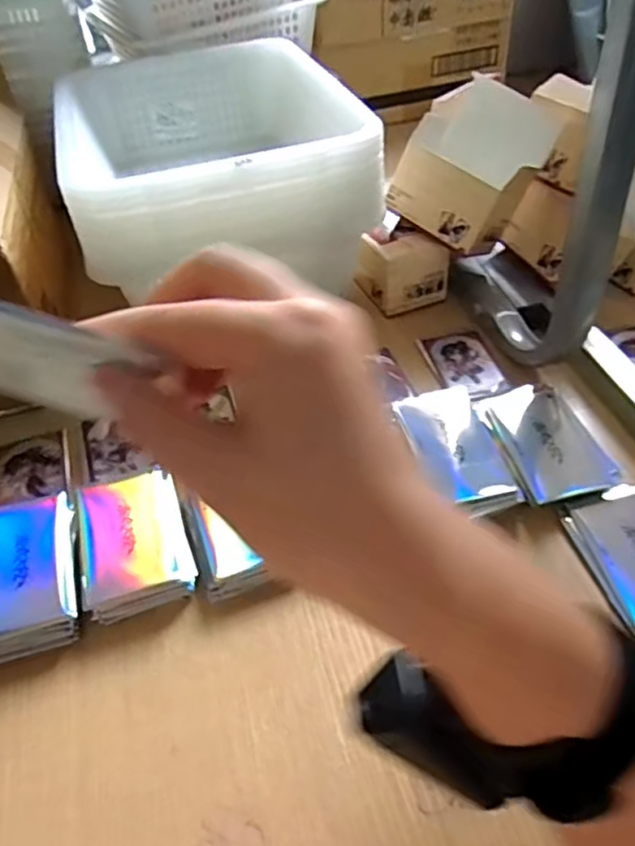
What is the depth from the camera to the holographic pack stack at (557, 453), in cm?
48.5
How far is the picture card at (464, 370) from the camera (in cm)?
56.9
